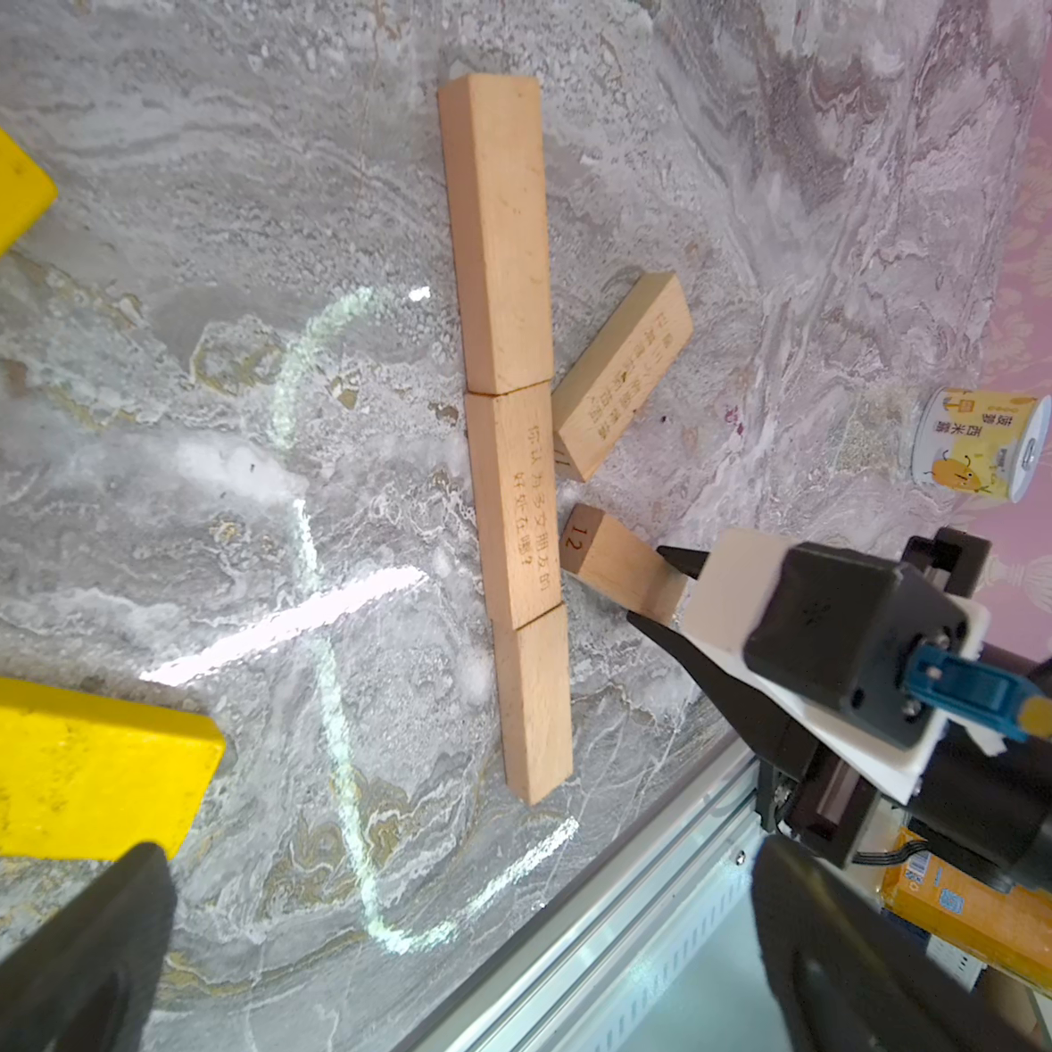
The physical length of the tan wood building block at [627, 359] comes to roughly 8 cm.
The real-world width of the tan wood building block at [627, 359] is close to 3 cm.
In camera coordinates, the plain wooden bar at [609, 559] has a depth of 23 cm.
